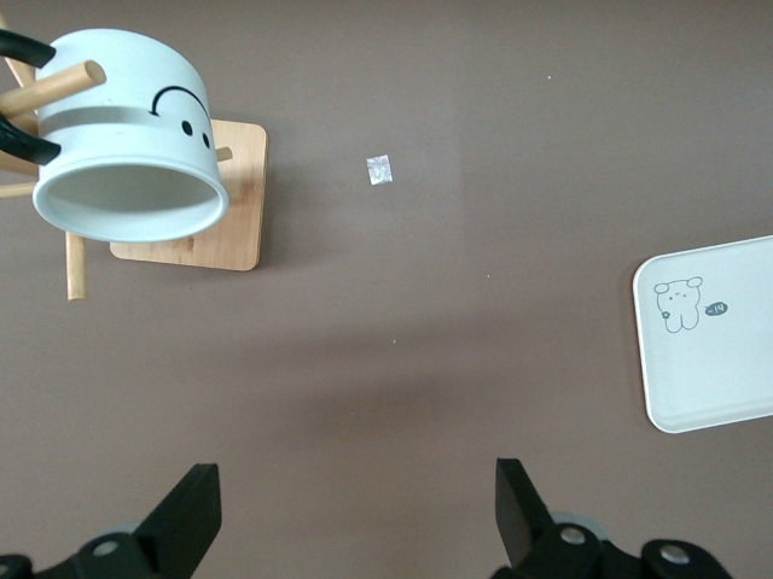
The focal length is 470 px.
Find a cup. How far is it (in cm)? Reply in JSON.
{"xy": [127, 133], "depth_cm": 23.2}
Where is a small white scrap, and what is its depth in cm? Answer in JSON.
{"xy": [378, 170], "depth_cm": 53.0}
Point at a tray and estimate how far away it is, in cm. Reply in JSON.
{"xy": [713, 351], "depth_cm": 56.8}
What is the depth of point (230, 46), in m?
0.510
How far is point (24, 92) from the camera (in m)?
0.201
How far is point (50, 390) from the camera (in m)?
0.539
